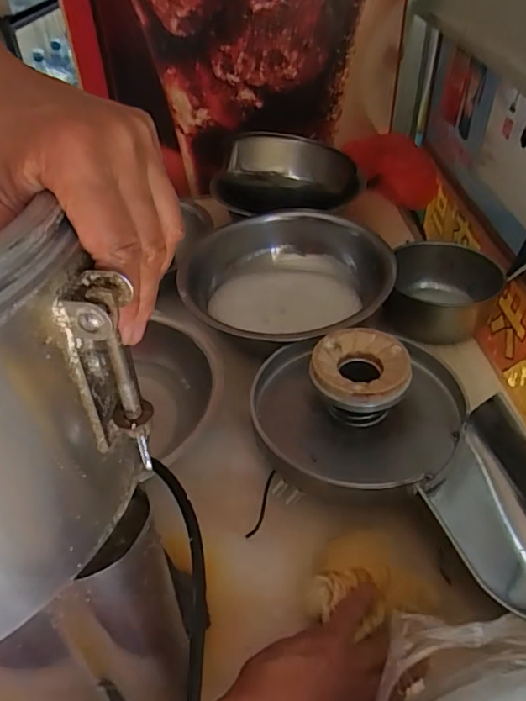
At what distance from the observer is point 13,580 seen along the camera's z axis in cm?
22.5

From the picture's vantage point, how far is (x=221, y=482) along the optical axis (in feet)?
2.045

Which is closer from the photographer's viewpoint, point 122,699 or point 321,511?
point 122,699

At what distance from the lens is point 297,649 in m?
0.402

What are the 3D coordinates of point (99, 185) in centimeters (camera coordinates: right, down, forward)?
(-6.3, -6.3, 20.1)

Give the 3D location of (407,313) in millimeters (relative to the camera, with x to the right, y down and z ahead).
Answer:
(210, -55, 762)

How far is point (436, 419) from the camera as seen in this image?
611 millimetres

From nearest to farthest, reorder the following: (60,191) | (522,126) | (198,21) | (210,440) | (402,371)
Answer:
(60,191)
(402,371)
(210,440)
(522,126)
(198,21)

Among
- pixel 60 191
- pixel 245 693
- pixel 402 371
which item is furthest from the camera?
pixel 402 371

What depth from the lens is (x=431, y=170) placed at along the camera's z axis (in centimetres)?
116.5

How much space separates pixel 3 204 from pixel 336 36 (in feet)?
3.423

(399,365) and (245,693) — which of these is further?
(399,365)

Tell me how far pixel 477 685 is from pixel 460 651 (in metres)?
0.046

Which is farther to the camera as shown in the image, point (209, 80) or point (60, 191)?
point (209, 80)

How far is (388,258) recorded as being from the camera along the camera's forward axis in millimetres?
772

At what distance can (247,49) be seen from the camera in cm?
102.5

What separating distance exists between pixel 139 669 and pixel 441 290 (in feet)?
2.350

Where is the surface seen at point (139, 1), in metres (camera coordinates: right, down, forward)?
(-0.230, -0.652, 0.977)

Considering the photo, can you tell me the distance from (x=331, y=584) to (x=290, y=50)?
3.214ft

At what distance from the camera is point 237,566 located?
55.2 centimetres

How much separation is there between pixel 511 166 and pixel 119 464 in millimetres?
761

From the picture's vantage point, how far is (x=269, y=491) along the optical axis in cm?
56.1

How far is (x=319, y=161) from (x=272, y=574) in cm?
67.0
